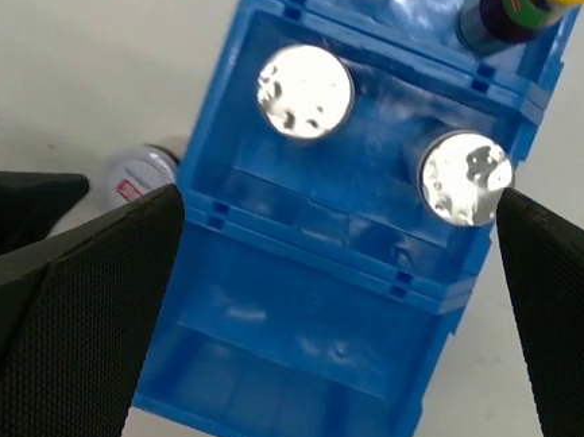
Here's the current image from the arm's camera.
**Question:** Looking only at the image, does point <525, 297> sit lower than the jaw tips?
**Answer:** yes

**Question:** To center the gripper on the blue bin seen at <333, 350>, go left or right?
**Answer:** left

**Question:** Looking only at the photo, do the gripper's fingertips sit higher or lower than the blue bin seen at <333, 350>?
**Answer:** higher

